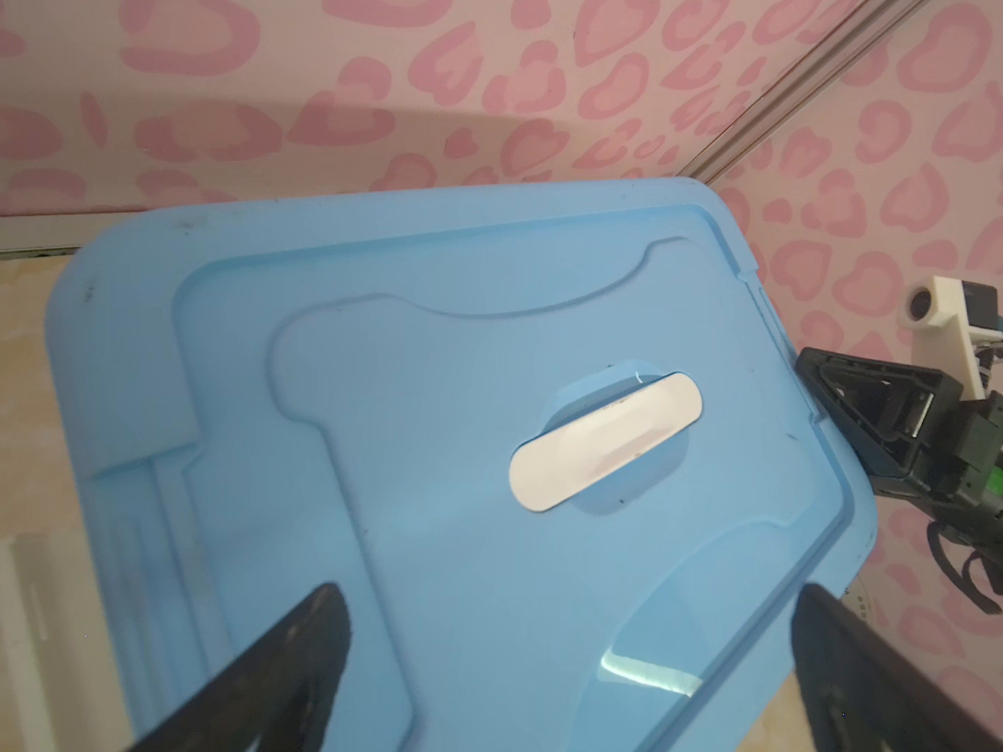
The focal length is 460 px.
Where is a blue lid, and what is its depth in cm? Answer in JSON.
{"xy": [313, 361], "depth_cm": 15.3}
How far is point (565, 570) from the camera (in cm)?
17.6
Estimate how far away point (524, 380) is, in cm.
19.5
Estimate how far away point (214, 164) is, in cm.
30.8
